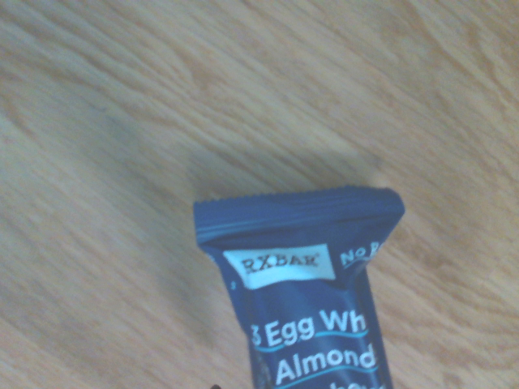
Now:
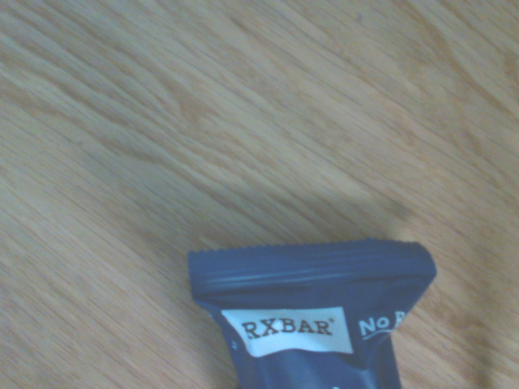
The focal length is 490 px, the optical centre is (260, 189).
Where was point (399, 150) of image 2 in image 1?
[381, 111]
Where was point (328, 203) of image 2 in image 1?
[321, 159]
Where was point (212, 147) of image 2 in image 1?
[219, 111]
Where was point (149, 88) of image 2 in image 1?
[162, 59]
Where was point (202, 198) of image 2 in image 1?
[211, 157]
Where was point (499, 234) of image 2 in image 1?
[465, 182]
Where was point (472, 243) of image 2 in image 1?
[443, 190]
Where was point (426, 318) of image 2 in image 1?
[406, 256]
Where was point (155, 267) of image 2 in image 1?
[171, 219]
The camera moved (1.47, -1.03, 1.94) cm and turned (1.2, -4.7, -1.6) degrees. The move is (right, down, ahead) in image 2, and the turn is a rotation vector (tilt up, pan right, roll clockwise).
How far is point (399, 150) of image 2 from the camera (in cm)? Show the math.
Same point in image 1: (381, 111)
Lens distortion: small
With the camera's turn undone = (381, 111) rotated by (-1.2, 4.7, 1.6) degrees = (426, 124)
Disparity in x = 426 - 399 = 27 px
Pixels from centre = 426 - 260 = 166 px
Depth = (focal length * move right - pixels from centre * move ahead) / disparity = (490 * 1.47 - 166 * 1.94) / 27 = (720.3 - 322.04) / 27 = 398.26 / 27 = 14.8 cm
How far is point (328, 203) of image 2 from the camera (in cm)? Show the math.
Same point in image 1: (321, 159)
Lens distortion: small
With the camera's turn undone = (321, 159) rotated by (-1.2, 4.7, 1.6) degrees = (363, 171)
Disparity in x = 363 - 328 = 35 px
Pixels from centre = 363 - 260 = 103 px
Depth = (focal length * move right - pixels from centre * move ahead) / disparity = (490 * 1.47 - 103 * 1.94) / 35 = (720.3 - 199.82) / 35 = 520.48 / 35 = 14.9 cm
